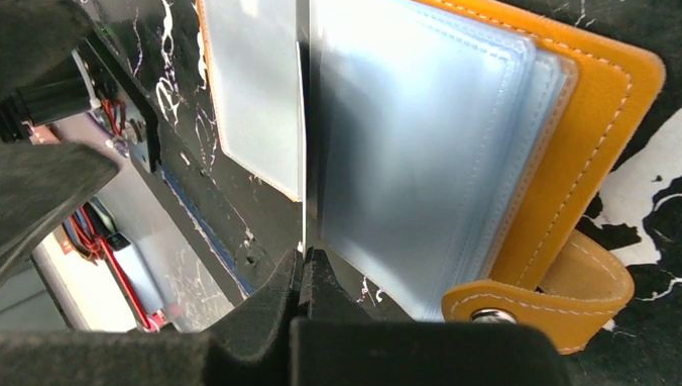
Find the distance between pixel 35,223 and the camera. Reply in plain English.
Pixel 35,223 sits 0.110 metres from the camera.
Depth check: which is nearer the camera, the card holder @ 595,111 or pixel 151,367? Reply in plain English.
Measured from the camera, the closer of the card holder @ 595,111 and pixel 151,367 is pixel 151,367.
Pixel 437,8: less than 0.07 metres from camera? (Y/N)
N
which one closer to camera, pixel 363,301 or pixel 175,70? Reply in plain English.
In the comparison between pixel 363,301 and pixel 175,70, the closer to the camera is pixel 363,301.
Tell me if pixel 146,325 is beyond 0.26 metres from the camera. (Y/N)
Y
What's the camera's distance to pixel 491,182? Reply in plain English.
The distance from the camera to pixel 491,182 is 0.104 metres.
Say how far the card holder @ 595,111 is from pixel 437,8. Reply in plain English.
The estimated distance from pixel 437,8 to the card holder @ 595,111 is 0.041 metres.
